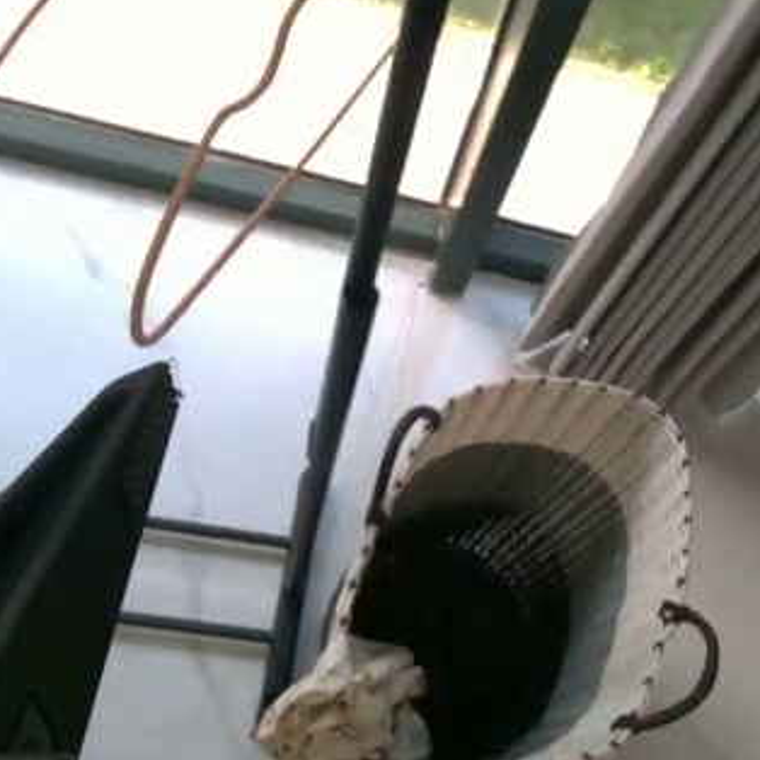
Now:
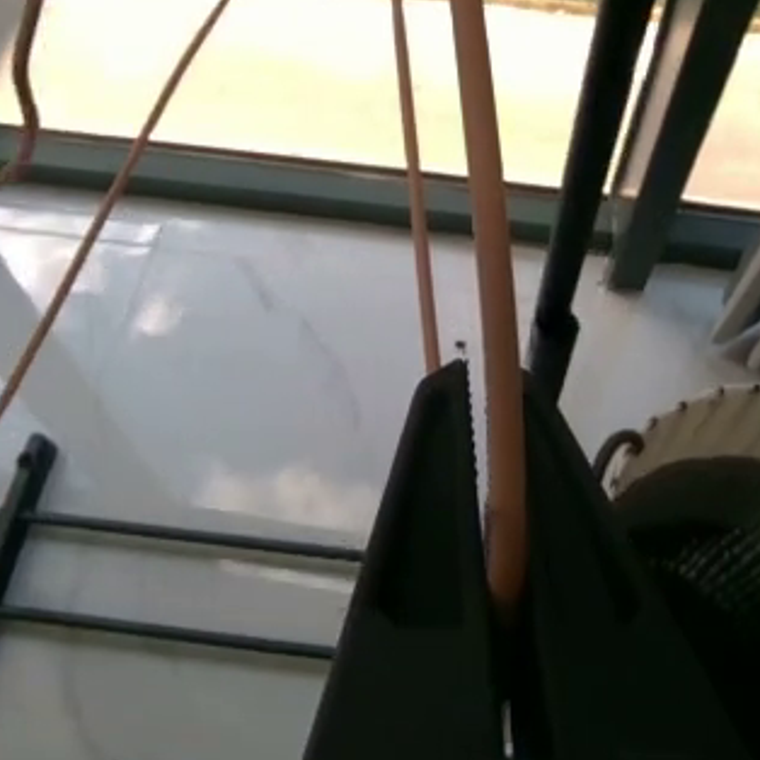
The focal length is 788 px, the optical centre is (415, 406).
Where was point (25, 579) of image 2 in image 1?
out of view
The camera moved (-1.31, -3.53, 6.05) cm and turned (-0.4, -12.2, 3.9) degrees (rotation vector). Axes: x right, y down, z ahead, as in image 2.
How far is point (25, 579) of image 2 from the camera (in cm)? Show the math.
Match in image 1: out of view, so can't triangulate
Estimated depth ≈ 116.1 cm
